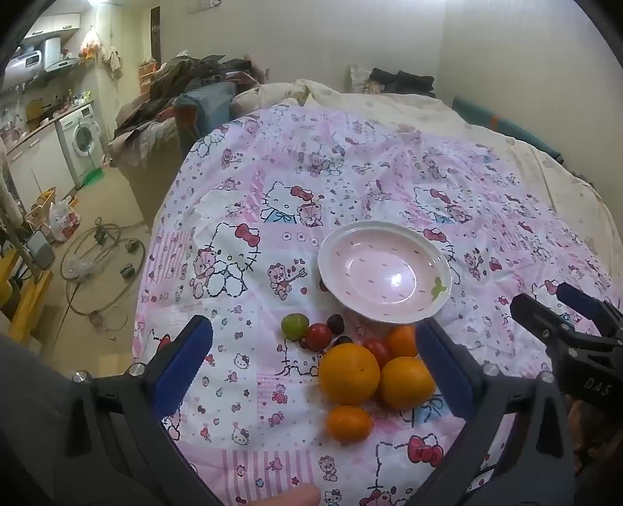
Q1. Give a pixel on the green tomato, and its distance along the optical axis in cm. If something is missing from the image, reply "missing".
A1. (295, 326), 25.0 cm

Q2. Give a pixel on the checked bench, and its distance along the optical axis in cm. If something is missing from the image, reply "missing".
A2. missing

